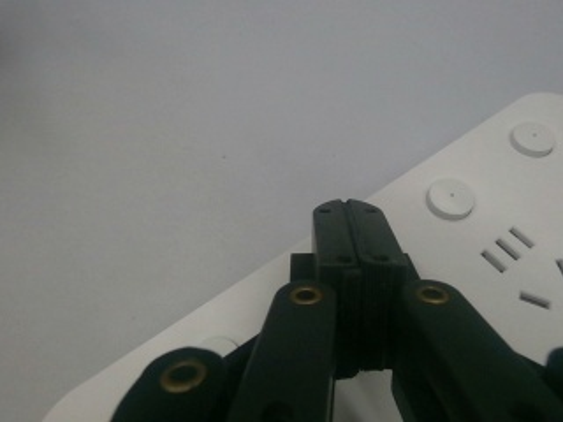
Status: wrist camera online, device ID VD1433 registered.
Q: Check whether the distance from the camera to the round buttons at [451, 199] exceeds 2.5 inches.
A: yep
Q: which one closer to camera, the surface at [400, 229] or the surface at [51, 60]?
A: the surface at [400, 229]
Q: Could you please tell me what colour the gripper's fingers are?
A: The gripper's fingers are black.
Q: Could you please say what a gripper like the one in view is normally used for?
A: Grasping and holding objects.
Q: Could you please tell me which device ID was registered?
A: The registered device ID is VD1433.
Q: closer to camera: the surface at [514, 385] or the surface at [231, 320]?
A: the surface at [514, 385]
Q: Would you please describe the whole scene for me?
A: A dark robotic gripper with its jaws together reaches in from the bottom of the view. Beneath it is a flat white panel with rounded corners, raised round discs and some short slots. The panel lies against a plain pale grey surface.
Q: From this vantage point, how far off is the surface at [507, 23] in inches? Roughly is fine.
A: 9 inches
